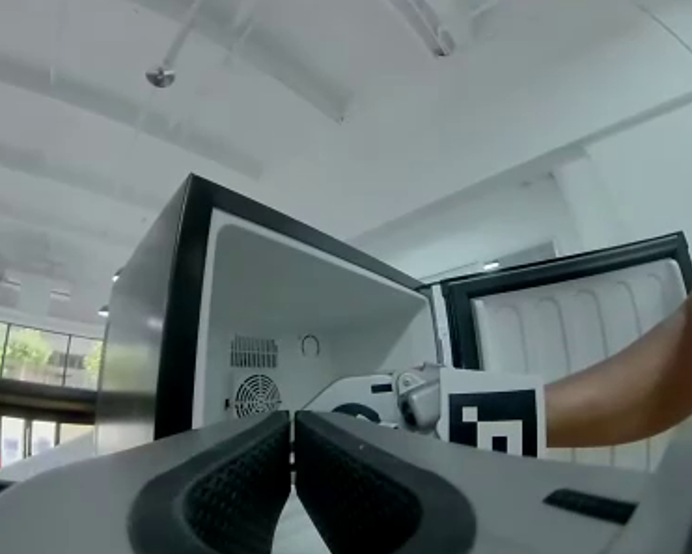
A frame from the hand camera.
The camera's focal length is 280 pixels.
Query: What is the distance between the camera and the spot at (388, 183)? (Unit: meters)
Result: Approx. 2.73 metres.
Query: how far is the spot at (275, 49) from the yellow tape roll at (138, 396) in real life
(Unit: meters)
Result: I don't see a yellow tape roll.
